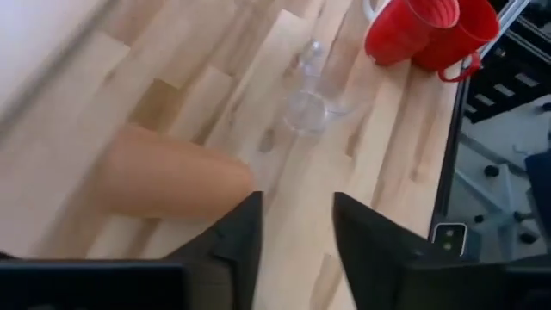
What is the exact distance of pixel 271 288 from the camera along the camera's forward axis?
29.8 centimetres

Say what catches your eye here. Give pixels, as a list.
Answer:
- cup (172, 176)

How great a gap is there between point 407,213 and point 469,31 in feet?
0.924

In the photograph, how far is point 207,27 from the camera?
14.17 inches

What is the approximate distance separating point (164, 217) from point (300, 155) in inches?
6.70

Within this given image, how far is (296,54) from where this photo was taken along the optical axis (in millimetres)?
388

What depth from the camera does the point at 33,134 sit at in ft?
0.894

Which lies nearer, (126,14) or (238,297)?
(238,297)

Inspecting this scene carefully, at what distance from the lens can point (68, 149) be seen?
278mm

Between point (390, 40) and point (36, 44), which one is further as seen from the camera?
point (390, 40)

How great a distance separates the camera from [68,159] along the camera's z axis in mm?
275

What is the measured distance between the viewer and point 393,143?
0.394 metres

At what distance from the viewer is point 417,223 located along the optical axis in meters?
0.371

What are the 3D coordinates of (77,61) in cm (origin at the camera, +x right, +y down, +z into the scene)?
(-22.0, -10.5, 30.2)

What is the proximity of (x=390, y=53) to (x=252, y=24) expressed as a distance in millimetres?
199

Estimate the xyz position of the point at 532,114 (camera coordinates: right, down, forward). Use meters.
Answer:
(1.664, -0.275, 1.797)

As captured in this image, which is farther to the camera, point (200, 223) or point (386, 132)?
point (386, 132)

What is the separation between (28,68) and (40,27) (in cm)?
5.2
